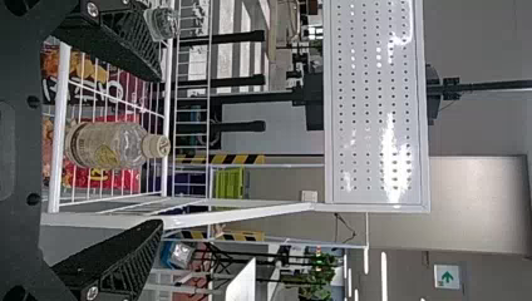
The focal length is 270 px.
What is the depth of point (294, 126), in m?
2.291
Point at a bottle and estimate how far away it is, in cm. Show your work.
Location: (106, 146)
Opposite edges: (117, 123), (117, 168)
Size in pixels = 168 − 123 = 45 px
Actual size ≈ 5.7 cm
Distance from the camera = focal length × actual size ÷ size in pixels = 270 × 5.7 ÷ 45 = 34.2 cm
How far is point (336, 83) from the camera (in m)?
0.541
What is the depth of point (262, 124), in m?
1.768
